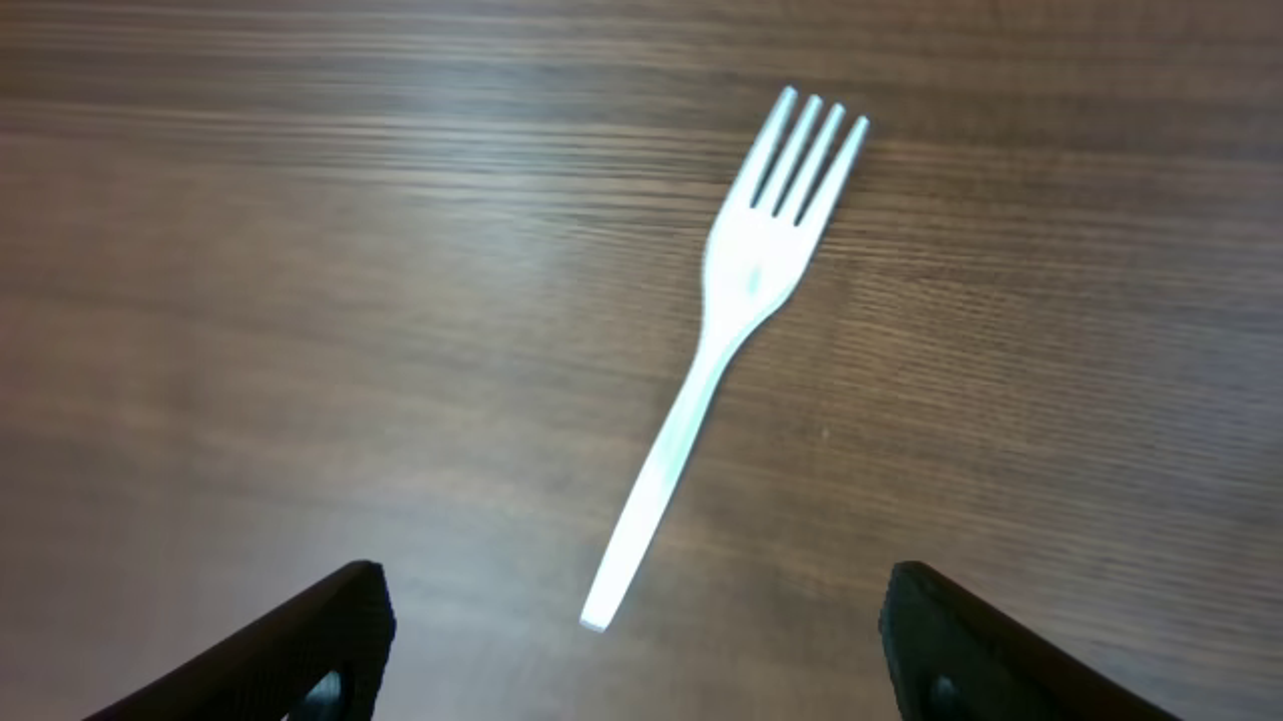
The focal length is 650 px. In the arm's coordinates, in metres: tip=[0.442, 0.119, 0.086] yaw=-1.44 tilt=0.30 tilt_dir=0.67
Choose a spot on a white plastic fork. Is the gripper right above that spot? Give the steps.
White plastic fork: pixel (768, 227)
Spot straight below the gripper: (693, 412)
Offset right in the picture ≈ 0.019 m
Offset up in the picture ≈ 0.053 m
Picture right, in the arm's axes = (cos(yaw), sin(yaw)) = (cos(-1.44), sin(-1.44)) = (0.130, -0.991)
Picture up, in the arm's axes = (-sin(yaw), cos(yaw)) = (0.991, 0.130)
Move = offset right × picture right + offset up × picture up = 0.019 × (0.130, -0.991) + 0.053 × (0.991, 0.130) = (0.055, -0.012) m
Target = tip + move = (0.442, 0.119) + (0.055, -0.012) = (0.497, 0.107) m
Distance to move = √(0.055² + (-0.012)²) = 0.056 m
Lined up (within 0.02 m)? 0.056 ≥ 0.02, so no
